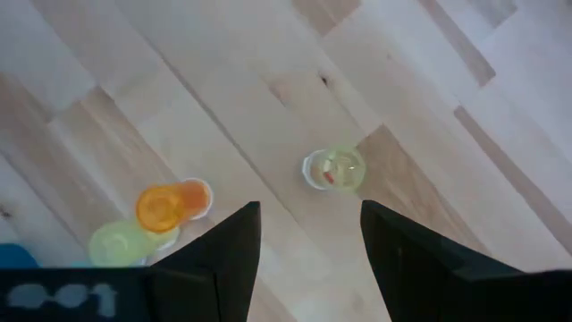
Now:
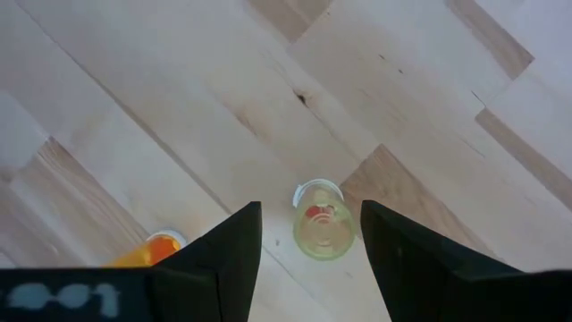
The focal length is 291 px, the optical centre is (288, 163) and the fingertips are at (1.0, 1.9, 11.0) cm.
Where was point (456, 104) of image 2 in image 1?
[440, 99]
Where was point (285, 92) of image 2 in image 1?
[312, 74]
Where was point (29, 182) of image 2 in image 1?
[69, 124]
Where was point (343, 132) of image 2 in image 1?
[354, 111]
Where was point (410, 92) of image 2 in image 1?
[408, 86]
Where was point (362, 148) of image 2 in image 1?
[368, 124]
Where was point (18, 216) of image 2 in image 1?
[52, 153]
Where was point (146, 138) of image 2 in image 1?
[187, 97]
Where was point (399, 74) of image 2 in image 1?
[400, 71]
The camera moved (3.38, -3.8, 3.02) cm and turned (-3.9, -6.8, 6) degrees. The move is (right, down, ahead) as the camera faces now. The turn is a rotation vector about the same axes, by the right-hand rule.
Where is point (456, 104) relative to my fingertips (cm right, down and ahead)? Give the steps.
Match in image 1: (440, 99)
Lens distortion: small
Without the rotation = (440, 99) rotated by (3.9, 6.8, -6) degrees = (481, 53)
Parallax in y = 53 − 104 = -51 px
Pixels from centre = 53 − 163 = -110 px
Depth = (focal length × move down − pixels from centre × move ahead) ÷ parallax = (291 × (-3.8) − (-110) × 3.02) ÷ (-51) = (-1105.8 − (-332.2)) ÷ (-51) = -773.6 ÷ (-51) = 15.2 cm
Right of the camera = (x − centre x) × depth ÷ focal length = (456 − 288) × 15.2 ÷ 291 = 8.8 cm
Down from the camera = (y − centre y) × depth ÷ focal length = (104 − 163) × 15.2 ÷ 291 = -3.1 cm
Offset = (right, down, depth) − fingertips = (8.8, -3.1, 15.2) − (1.0, 1.9, 11.0) = (7.8, -5.0, 4.2) cm
Would the fingertips close on that exact spot? no
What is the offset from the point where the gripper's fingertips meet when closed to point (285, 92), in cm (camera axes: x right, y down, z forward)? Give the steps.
Match in image 1: (312, 74)
Lens distortion: small
Without the rotation = (312, 74) rotated by (3.9, 6.8, -6) degrees = (337, 46)
Parallax in x = 337 − 285 = 52 px
Pixels from centre = 337 − 288 = 49 px
Depth = (focal length × move right − pixels from centre × move ahead) ÷ parallax = (291 × 3.38 − 49 × 3.02) ÷ 52 = (983.58 − 147.98) ÷ 52 = 835.6 ÷ 52 = 16.1 cm
Right of the camera = (x − centre x) × depth ÷ focal length = (285 − 288) × 16.1 ÷ 291 = -0.2 cm
Down from the camera = (y − centre y) × depth ÷ focal length = (92 − 163) × 16.1 ÷ 291 = -3.9 cm
Offset = (right, down, depth) − fingertips = (-0.2, -3.9, 16.1) − (1.0, 1.9, 11.0) = (-1.2, -5.8, 5.1) cm
Would the fingertips close on that exact spot? no
